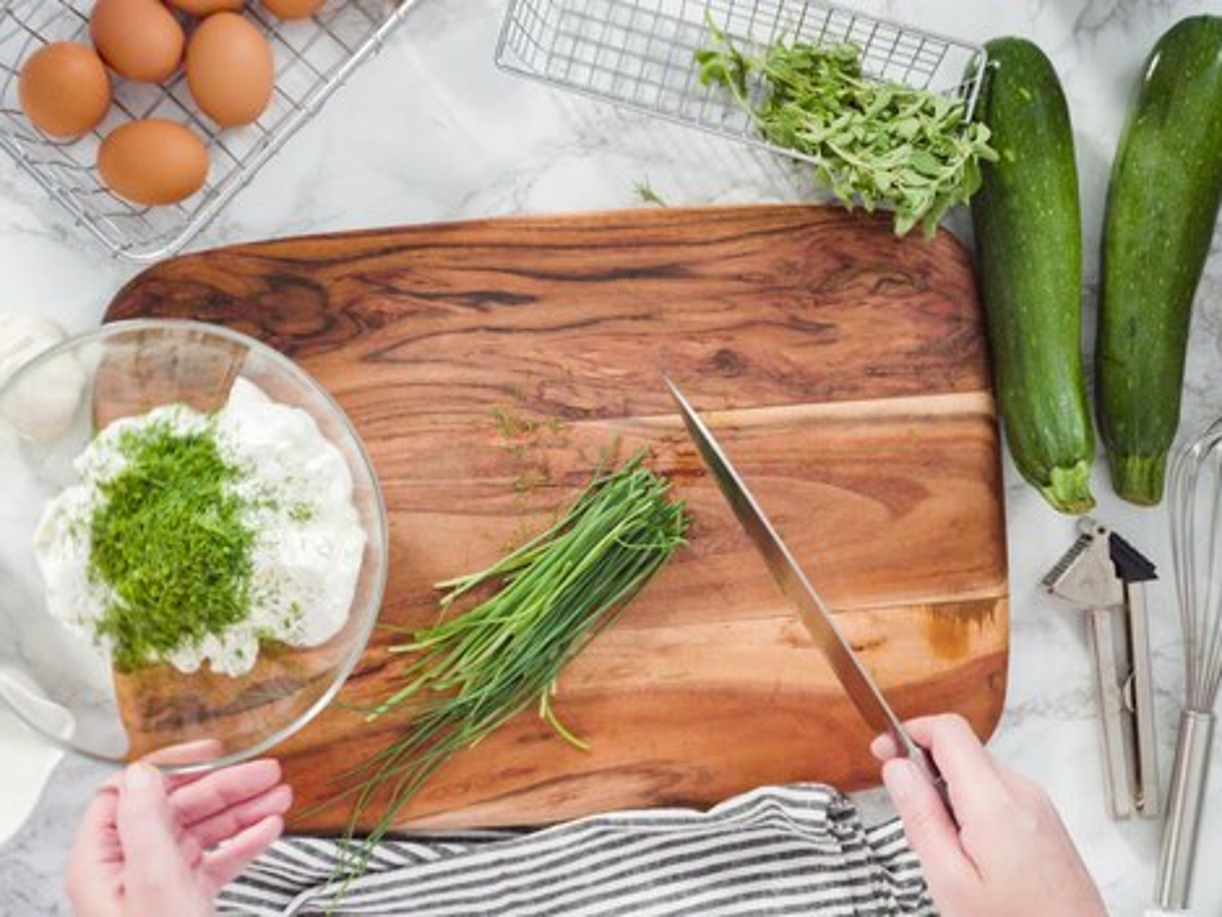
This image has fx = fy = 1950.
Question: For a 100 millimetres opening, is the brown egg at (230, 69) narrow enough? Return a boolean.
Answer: true

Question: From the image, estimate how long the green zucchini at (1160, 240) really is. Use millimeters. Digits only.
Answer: 241

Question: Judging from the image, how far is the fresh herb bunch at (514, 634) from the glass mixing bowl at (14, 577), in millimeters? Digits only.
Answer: 236

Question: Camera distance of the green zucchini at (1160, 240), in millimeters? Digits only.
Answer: 974

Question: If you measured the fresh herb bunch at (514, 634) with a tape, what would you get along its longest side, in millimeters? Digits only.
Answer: 246

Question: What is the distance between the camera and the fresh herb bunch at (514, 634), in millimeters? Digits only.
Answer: 956

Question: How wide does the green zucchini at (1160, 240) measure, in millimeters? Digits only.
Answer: 53

